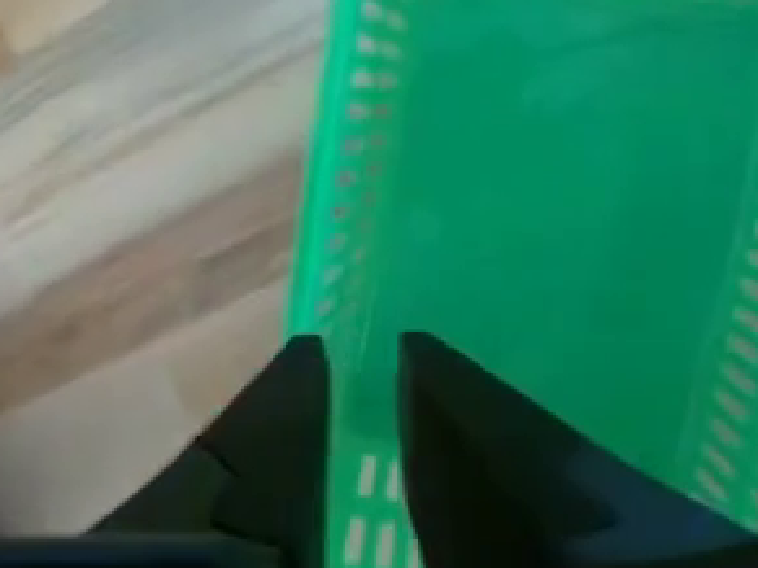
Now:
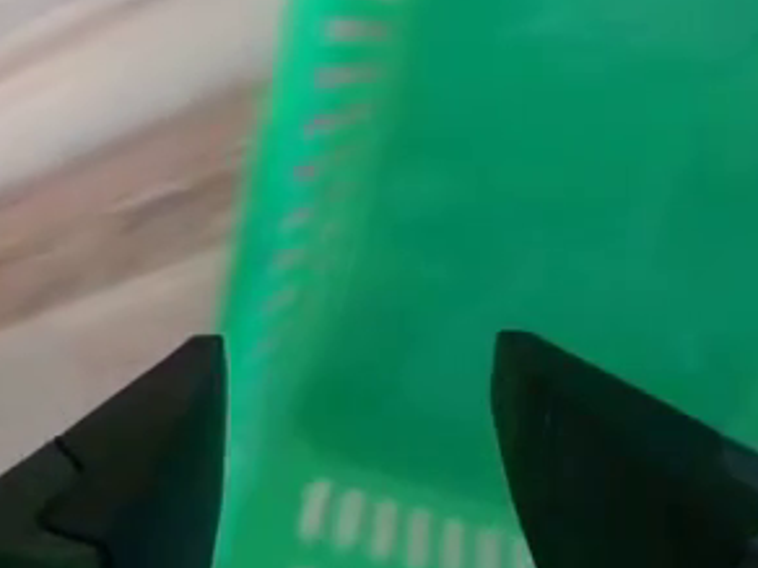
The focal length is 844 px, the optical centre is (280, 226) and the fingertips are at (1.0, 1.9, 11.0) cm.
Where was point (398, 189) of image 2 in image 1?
[407, 226]
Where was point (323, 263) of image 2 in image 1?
[354, 284]
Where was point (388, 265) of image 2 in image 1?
[402, 286]
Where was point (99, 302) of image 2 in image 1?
[190, 330]
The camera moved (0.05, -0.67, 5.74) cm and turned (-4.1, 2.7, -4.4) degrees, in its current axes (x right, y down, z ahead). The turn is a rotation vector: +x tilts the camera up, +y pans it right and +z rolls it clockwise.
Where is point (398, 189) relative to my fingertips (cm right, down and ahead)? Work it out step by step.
In image 1: (407, 226)
Lens distortion: small
Without the rotation = (407, 226) rotated by (4.1, -2.7, 4.4) degrees = (369, 174)
Parallax in x = 369 − 398 = -29 px
Pixels from centre = 369 − 280 = 89 px
Depth = (focal length × move right − pixels from centre × move ahead) / parallax = (844 × 0.05 − 89 × 5.74) / (-29) = (42.2 − 510.86) / (-29) = -468.66 / (-29) = 16.2 cm
Right of the camera = (x − centre x) × depth / focal length = (398 − 280) × 16.2 / 844 = 2.3 cm
Down from the camera = (y − centre y) × depth / focal length = (189 − 226) × 16.2 / 844 = -0.7 cm
Offset = (right, down, depth) − fingertips = (2.3, -0.7, 16.2) − (1.0, 1.9, 11.0) = (1.3, -2.6, 5.2) cm
Between the fingers? no
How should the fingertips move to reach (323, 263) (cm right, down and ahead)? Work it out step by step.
In image 1: (354, 284)
Lens distortion: small
Without the rotation = (354, 284) rotated by (4.1, -2.7, 4.4) degrees = (312, 227)
Parallax in y = 227 − 263 = -36 px
Pixels from centre = 227 − 226 = 1 px
Depth = (focal length × move down − pixels from centre × move ahead) / parallax = (844 × (-0.67) − 1 × 5.74) / (-36) = (-565.48 − 5.74) / (-36) = -571.22 / (-36) = 15.9 cm
Right of the camera = (x − centre x) × depth / focal length = (323 − 280) × 15.9 / 844 = 0.8 cm
Down from the camera = (y − centre y) × depth / focal length = (263 − 226) × 15.9 / 844 = 0.7 cm
Offset = (right, down, depth) − fingertips = (0.8, 0.7, 15.9) − (1.0, 1.9, 11.0) = (-0.2, -1.2, 4.9) cm
Between the fingers? no
